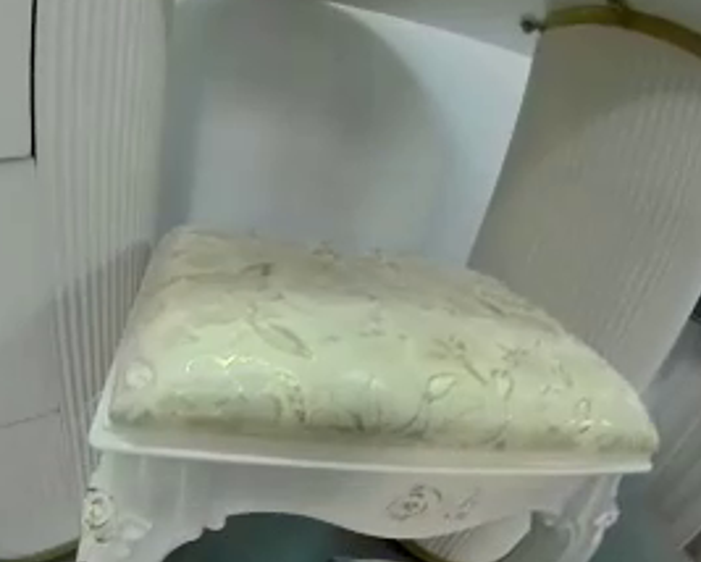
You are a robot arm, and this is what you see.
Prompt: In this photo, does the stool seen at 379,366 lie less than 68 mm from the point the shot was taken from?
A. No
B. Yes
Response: A.

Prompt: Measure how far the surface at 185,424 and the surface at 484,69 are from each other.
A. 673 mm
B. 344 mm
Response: A.

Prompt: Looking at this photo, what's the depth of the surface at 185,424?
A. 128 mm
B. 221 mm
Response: A.

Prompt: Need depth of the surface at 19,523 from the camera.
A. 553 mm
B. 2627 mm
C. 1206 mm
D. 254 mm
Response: D.

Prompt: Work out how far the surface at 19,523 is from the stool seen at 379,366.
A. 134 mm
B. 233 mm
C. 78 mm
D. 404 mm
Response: D.

